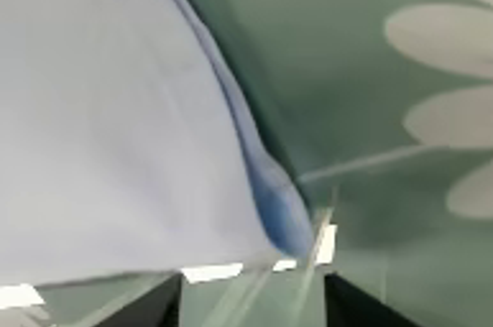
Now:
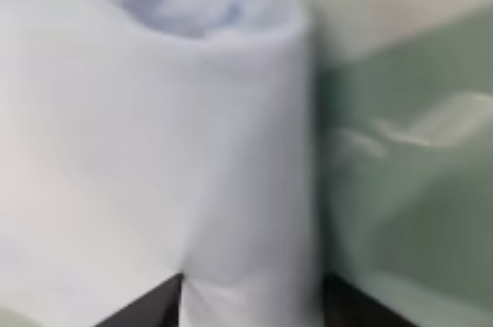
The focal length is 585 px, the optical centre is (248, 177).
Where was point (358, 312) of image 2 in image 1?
on the gripper
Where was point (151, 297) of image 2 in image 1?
on the gripper
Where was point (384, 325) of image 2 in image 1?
on the gripper
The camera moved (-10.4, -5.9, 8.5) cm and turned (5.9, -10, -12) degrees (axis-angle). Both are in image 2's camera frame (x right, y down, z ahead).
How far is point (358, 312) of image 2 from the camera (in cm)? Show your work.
Same point in image 1: it moves with the camera, so can't triangulate
Depth by eye: about 16.0 cm
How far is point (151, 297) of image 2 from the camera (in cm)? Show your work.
Same point in image 1: it moves with the camera, so can't triangulate
Depth by eye: about 17.0 cm
